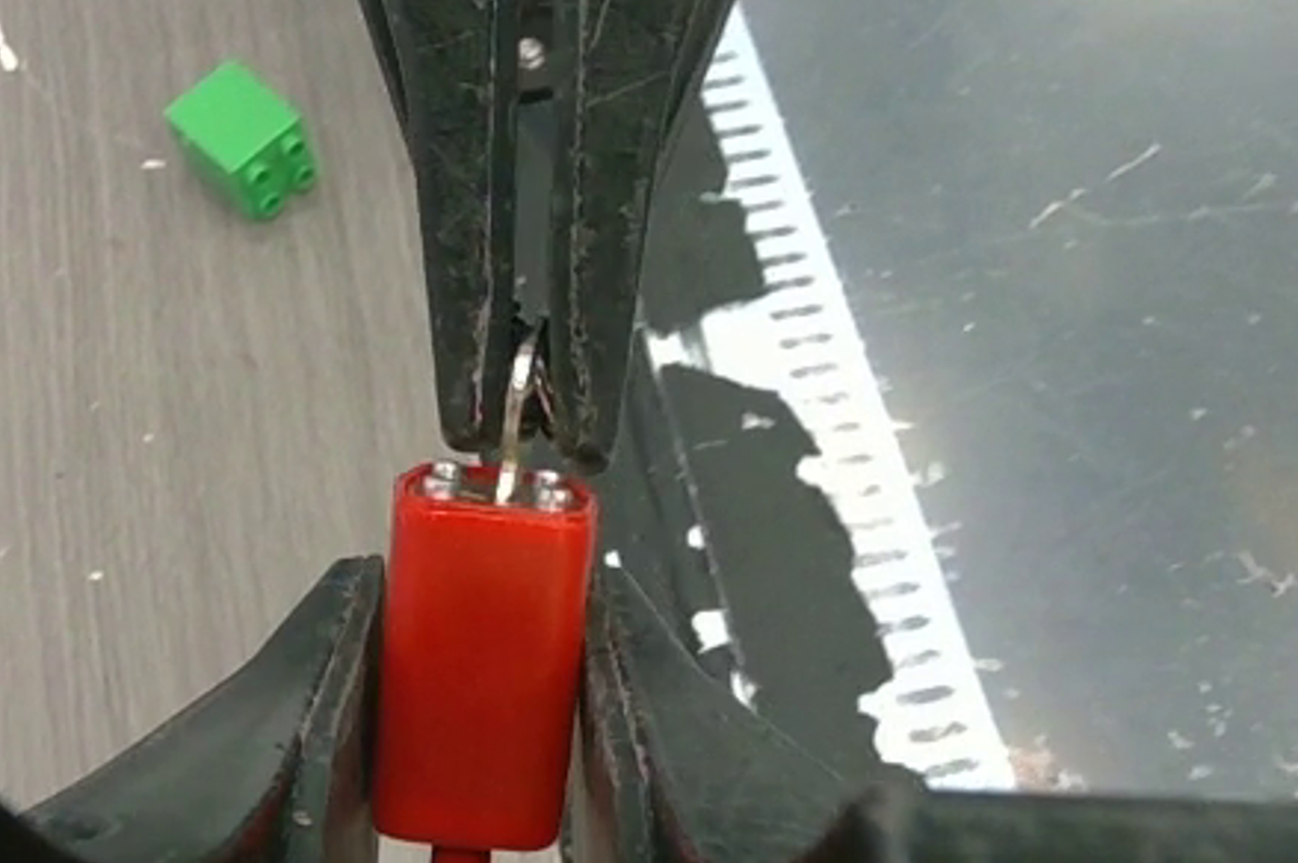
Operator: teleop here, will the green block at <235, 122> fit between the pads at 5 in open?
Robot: yes
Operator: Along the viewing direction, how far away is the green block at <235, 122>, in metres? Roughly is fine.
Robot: 0.44 m
